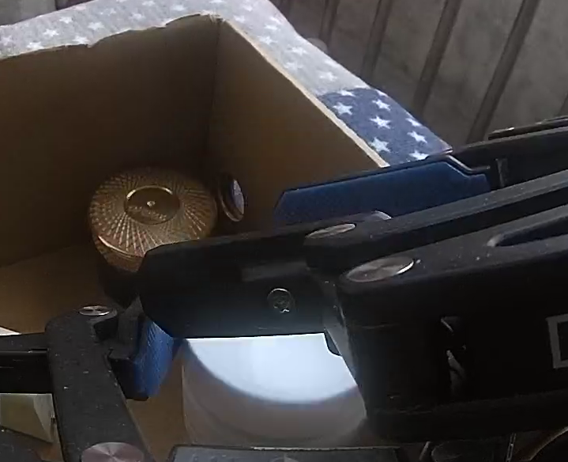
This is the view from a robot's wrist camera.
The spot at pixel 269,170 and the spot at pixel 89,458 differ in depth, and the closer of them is the spot at pixel 89,458.
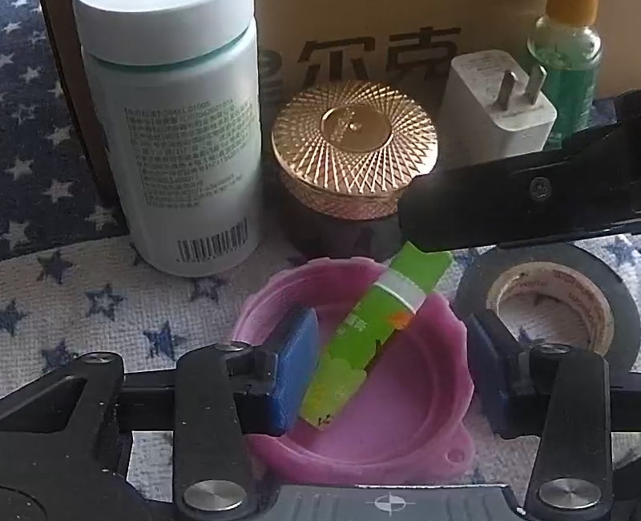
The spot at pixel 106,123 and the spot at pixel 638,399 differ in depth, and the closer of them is the spot at pixel 638,399.
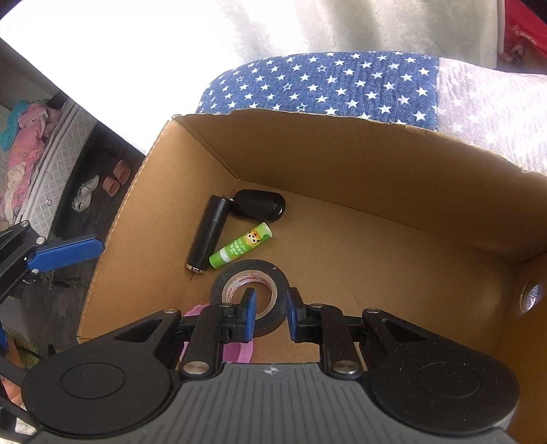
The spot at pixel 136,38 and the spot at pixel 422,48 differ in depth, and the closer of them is the spot at pixel 136,38.
